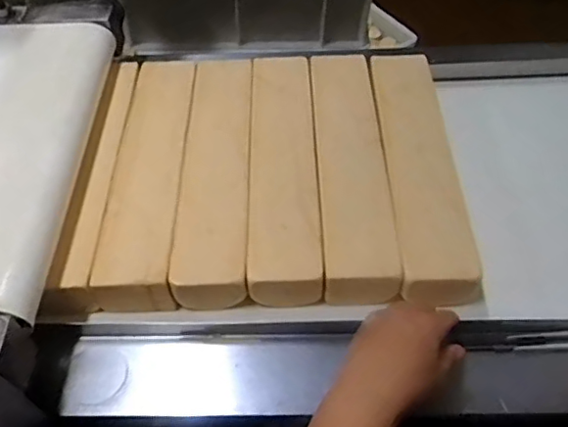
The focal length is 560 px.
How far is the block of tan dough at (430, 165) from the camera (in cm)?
66.1
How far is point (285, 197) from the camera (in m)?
0.636
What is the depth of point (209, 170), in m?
0.641
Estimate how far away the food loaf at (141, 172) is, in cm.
66.4
